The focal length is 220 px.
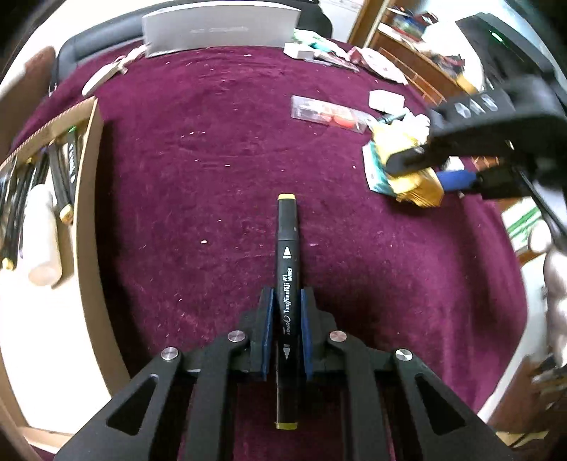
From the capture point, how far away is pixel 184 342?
106mm

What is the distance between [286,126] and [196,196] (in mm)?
118

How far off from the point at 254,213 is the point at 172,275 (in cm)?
6.9

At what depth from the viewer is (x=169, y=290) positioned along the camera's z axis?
116 millimetres

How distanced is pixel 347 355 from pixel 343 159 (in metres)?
0.178

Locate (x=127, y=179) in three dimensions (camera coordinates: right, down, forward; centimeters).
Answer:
(-12.8, -4.9, 13.8)

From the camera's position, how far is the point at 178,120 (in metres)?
0.174

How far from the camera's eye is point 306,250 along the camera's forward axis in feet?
0.482

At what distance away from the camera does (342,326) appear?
13.1 cm

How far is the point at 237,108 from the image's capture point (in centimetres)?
19.6

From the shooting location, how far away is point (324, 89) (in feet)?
0.836

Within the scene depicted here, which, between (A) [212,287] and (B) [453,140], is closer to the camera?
(B) [453,140]

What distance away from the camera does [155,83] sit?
0.198 m

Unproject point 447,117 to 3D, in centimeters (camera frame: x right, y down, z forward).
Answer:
(7.6, -5.7, 6.8)

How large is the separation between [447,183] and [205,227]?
19.2 centimetres

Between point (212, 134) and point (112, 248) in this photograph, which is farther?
point (212, 134)

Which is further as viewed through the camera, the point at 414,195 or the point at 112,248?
the point at 414,195

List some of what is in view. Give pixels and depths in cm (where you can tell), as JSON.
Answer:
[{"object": "tray", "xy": [89, 199]}, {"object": "black marker", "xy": [288, 270], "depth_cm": 12.1}, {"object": "maroon cloth", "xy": [213, 149], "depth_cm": 16.6}]
